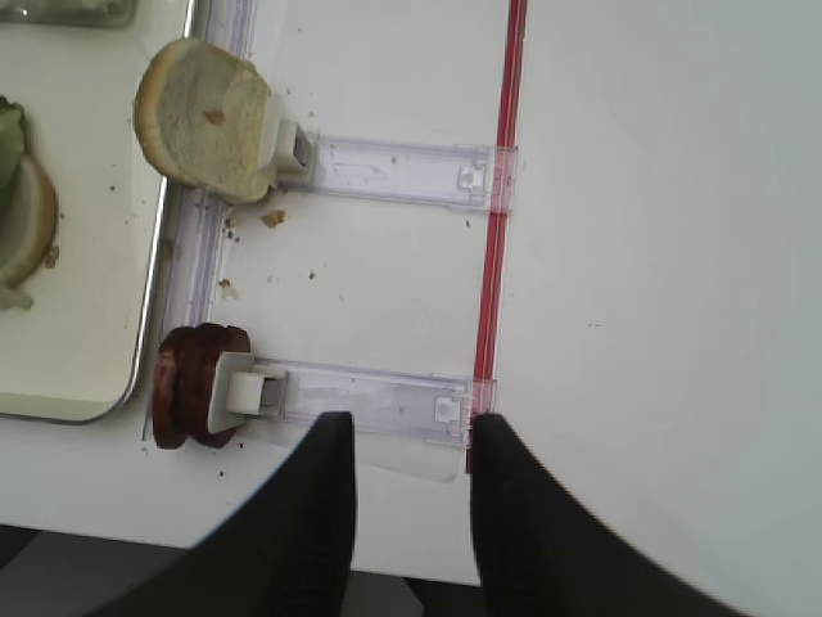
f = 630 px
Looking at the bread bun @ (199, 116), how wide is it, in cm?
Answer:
~7 cm.
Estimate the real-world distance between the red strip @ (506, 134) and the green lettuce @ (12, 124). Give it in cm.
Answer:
~28 cm.
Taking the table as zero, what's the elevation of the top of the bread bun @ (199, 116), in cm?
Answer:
~8 cm.
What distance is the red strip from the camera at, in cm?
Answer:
~36 cm.
